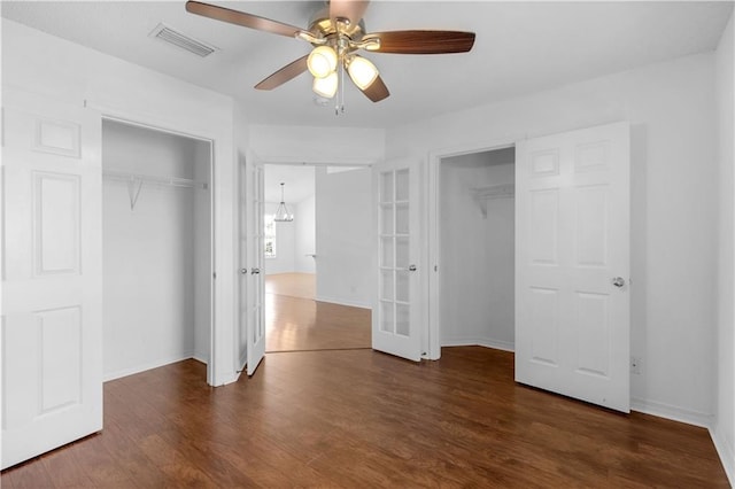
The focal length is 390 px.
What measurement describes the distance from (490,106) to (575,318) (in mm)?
1988

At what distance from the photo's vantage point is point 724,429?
2.25 m

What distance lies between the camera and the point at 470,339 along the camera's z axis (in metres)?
4.59

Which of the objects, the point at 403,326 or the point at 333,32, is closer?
the point at 333,32

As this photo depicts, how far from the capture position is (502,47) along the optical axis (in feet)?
8.15

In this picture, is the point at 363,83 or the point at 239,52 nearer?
the point at 363,83

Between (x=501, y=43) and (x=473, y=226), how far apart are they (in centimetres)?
244

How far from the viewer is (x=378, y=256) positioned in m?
4.29

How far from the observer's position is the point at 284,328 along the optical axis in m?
5.34

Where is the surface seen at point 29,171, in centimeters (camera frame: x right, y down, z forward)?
(-189, -41, 217)

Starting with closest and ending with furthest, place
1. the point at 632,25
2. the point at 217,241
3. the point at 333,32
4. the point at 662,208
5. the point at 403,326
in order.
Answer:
the point at 333,32
the point at 632,25
the point at 662,208
the point at 217,241
the point at 403,326

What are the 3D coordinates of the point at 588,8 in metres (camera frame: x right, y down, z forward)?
(1.18, -1.25, 2.06)

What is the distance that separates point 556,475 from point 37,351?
2.94 meters

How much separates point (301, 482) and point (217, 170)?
2444 mm

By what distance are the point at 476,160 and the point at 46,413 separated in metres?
4.37

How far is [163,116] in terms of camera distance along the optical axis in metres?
2.89

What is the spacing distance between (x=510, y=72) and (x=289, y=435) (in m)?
2.96

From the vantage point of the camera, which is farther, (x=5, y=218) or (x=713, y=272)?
(x=713, y=272)

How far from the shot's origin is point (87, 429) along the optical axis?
7.91 feet

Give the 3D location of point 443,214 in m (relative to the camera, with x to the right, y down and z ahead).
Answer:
(0.89, -0.36, 4.54)

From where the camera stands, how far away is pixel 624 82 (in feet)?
9.43

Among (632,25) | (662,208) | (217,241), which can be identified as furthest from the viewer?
(217,241)

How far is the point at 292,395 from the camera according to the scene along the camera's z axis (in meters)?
3.05
